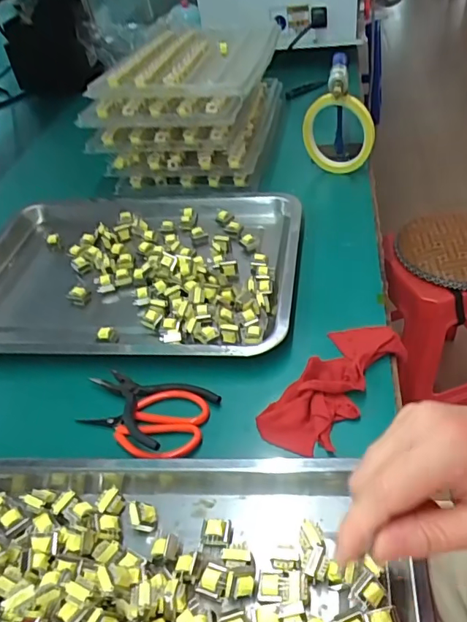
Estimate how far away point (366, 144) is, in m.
0.64
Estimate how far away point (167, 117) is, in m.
0.67
